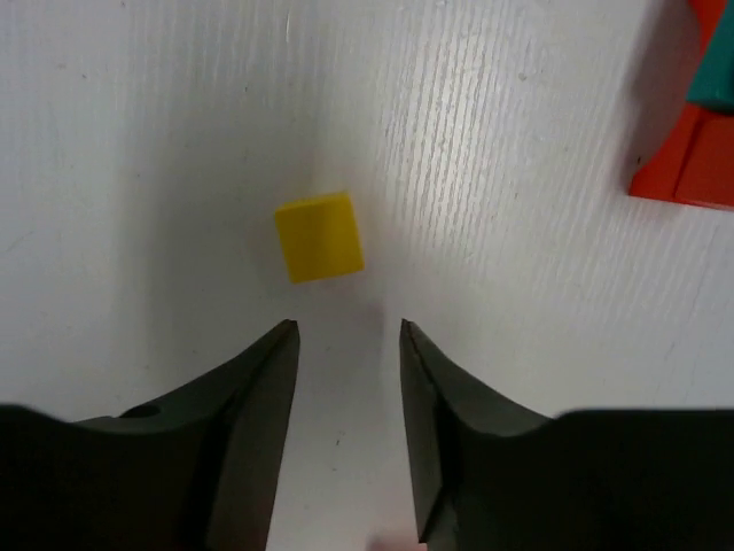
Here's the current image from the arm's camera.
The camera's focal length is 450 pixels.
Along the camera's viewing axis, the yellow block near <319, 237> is 14 cm out.
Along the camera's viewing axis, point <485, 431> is 6 cm out.
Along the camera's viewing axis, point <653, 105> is 16 cm out.
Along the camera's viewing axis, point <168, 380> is 18 cm out.
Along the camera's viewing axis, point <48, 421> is 4 cm out.
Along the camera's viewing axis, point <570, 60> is 15 cm out.
